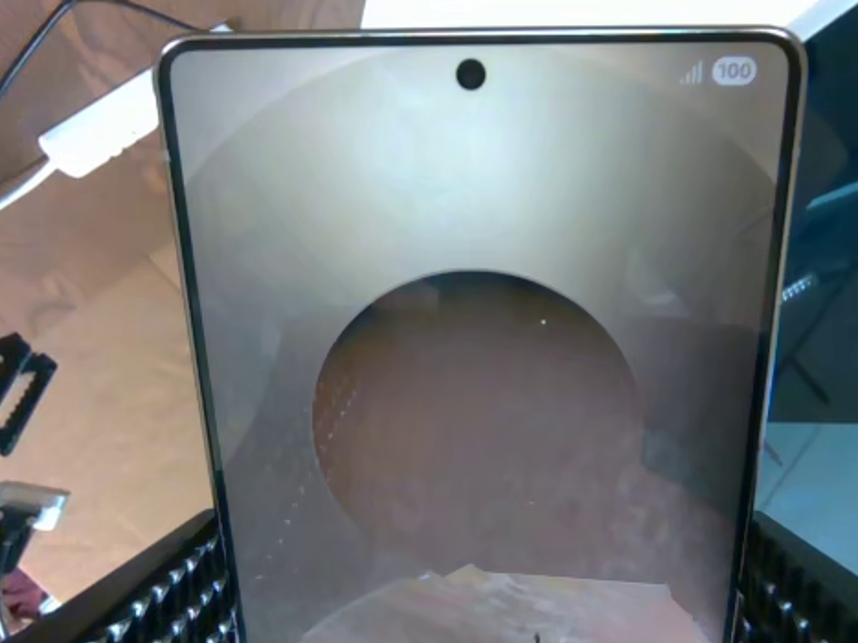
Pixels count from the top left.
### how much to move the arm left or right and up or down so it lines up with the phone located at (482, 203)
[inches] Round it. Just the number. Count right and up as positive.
(0, 2)

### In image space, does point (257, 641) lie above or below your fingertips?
below

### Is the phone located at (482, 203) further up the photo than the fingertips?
yes

